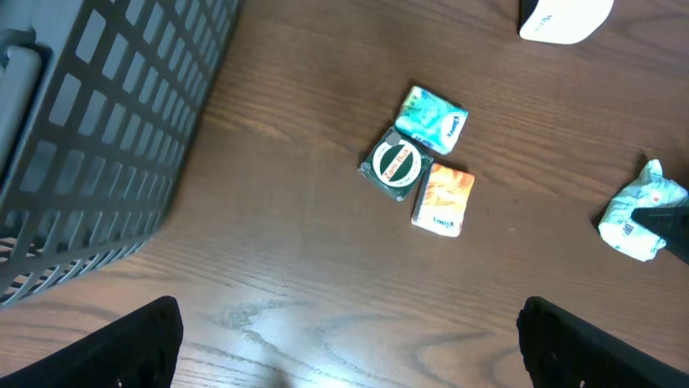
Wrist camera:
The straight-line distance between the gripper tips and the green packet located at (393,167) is 12 inches.
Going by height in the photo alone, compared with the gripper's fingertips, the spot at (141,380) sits lower.
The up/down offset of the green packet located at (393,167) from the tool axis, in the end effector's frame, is 3 inches down.
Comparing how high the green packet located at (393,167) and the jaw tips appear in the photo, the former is higher.
